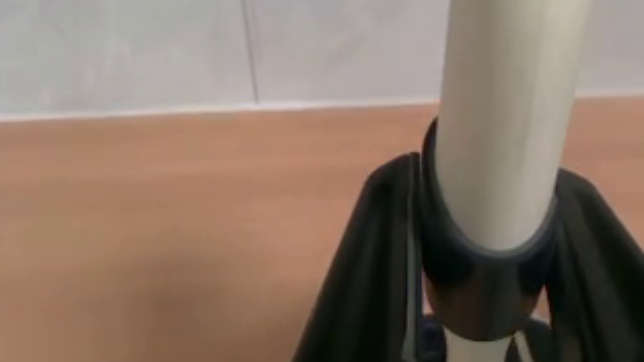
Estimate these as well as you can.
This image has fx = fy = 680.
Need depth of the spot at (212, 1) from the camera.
65.6 centimeters.

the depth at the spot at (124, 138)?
69.9 centimeters.

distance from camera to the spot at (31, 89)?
71.5 centimeters.

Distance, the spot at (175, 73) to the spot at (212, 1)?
9.2 centimeters.

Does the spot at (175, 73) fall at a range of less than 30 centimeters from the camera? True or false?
False.

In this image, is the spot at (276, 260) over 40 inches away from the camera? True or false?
False.

